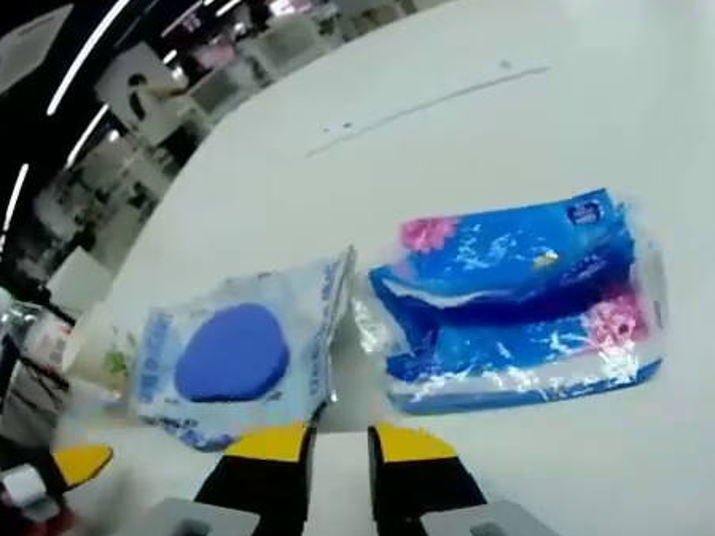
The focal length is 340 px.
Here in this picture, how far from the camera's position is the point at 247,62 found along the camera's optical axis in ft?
7.653

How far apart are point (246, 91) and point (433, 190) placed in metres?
2.837

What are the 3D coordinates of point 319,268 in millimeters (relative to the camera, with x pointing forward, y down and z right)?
(221, 0, -25)

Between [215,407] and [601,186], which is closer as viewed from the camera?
[601,186]

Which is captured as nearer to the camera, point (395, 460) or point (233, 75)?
point (395, 460)

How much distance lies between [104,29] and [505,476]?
468.8 cm

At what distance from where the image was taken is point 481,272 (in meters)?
0.153

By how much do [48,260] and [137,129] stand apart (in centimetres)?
245.5

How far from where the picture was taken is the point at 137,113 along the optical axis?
2.328 metres

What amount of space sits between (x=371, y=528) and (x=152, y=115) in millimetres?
3260

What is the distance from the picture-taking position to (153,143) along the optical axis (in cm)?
250.7

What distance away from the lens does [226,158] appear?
58.8 centimetres

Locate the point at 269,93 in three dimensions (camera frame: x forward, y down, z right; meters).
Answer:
(0.833, -0.496, -0.240)

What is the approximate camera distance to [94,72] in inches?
106.62

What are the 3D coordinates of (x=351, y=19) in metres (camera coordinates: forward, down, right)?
(2.140, -1.972, -0.010)

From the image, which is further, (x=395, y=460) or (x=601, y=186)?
(x=601, y=186)

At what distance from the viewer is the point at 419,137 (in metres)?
0.289

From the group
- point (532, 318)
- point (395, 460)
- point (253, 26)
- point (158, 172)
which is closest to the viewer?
point (395, 460)

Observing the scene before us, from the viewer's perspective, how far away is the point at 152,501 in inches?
6.78

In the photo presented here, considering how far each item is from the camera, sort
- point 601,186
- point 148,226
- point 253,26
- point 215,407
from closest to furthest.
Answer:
1. point 601,186
2. point 215,407
3. point 148,226
4. point 253,26

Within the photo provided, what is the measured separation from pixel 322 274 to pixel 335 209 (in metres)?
0.086

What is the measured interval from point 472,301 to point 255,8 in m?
3.155

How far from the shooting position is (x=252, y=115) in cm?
73.9
